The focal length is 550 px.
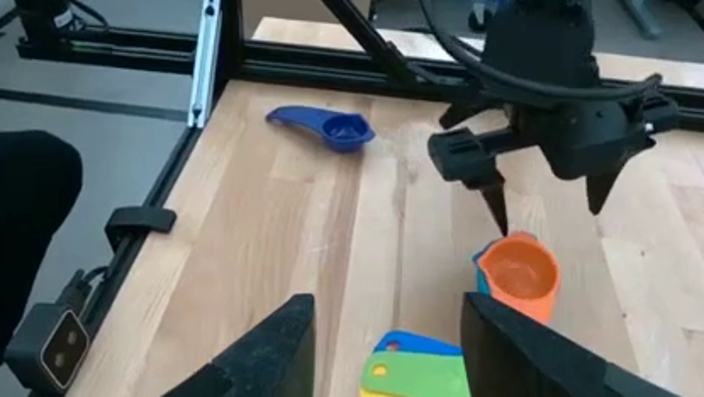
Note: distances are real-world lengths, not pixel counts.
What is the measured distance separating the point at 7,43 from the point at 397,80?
256.5 centimetres

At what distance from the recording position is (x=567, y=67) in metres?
0.323

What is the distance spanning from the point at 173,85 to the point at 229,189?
6.284 feet

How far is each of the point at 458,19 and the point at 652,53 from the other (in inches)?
36.32

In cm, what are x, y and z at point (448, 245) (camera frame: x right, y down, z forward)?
(8.9, 4.3, 51.1)

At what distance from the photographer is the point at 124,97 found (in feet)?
7.298

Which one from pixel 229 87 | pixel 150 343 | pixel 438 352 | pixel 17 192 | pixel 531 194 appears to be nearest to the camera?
pixel 438 352

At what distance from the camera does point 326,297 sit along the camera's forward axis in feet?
1.494

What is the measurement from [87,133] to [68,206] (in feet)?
4.288

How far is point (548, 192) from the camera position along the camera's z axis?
57.6cm

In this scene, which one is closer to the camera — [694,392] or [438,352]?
[438,352]

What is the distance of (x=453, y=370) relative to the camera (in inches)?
13.41

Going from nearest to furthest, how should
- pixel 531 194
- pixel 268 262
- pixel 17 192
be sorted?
pixel 268 262 < pixel 531 194 < pixel 17 192

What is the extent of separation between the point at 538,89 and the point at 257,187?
30.9 centimetres

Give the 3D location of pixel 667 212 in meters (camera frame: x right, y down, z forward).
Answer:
(0.318, 0.015, 0.564)

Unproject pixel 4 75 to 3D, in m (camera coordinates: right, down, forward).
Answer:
(-1.485, -0.525, 2.319)

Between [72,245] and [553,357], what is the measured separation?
1754 millimetres

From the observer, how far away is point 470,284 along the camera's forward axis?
0.477m

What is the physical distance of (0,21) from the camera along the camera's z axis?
271.3 centimetres

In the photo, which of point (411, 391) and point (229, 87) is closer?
point (411, 391)

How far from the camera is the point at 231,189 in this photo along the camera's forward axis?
55.2 cm

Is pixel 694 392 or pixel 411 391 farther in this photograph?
pixel 694 392

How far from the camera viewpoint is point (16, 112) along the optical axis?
83.27 inches
